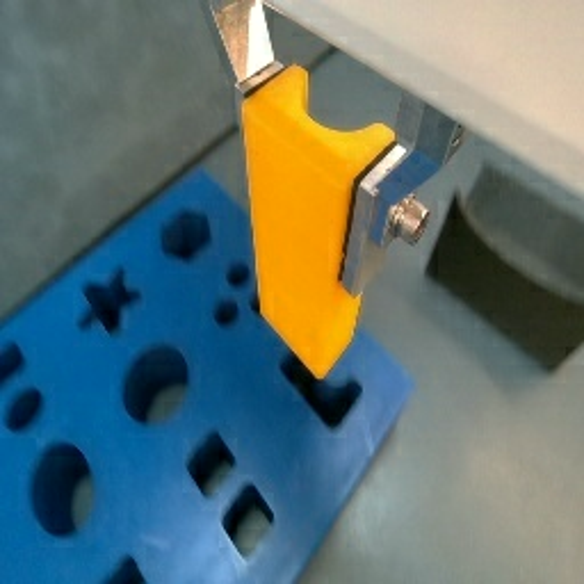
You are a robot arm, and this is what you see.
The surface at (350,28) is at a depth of 77 mm.
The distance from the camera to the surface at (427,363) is 293 mm.
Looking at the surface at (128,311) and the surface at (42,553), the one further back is the surface at (128,311).
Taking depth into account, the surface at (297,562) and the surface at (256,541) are 53 mm apart.
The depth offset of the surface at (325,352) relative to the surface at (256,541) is -66 mm.
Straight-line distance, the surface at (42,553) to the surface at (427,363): 275 mm.
